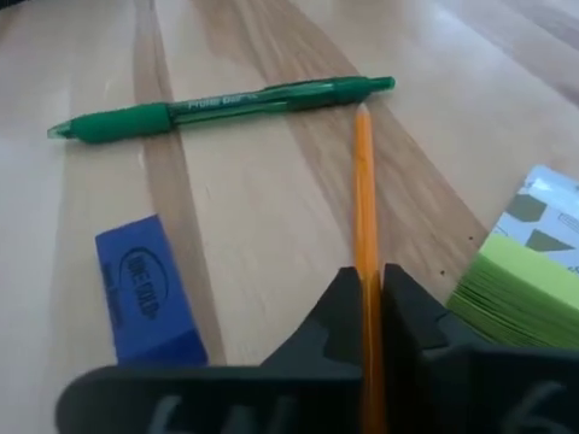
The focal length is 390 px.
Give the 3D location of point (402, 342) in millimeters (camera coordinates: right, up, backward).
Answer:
(19, -21, -64)

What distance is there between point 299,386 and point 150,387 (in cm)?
1.3

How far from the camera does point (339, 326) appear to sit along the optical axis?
70mm

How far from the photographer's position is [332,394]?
3.4 cm

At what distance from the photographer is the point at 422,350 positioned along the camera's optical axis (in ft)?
0.197

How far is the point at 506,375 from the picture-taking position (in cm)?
3.5

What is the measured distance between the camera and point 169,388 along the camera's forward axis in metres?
0.035

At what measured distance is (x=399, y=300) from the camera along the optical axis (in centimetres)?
8.1

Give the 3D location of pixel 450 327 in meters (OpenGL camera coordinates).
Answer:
(0.029, -0.020, -0.067)

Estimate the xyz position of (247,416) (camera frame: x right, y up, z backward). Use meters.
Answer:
(-0.004, -0.018, -0.035)

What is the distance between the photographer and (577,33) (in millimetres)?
178

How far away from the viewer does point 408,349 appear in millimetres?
62

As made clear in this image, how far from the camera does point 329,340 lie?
0.064 meters
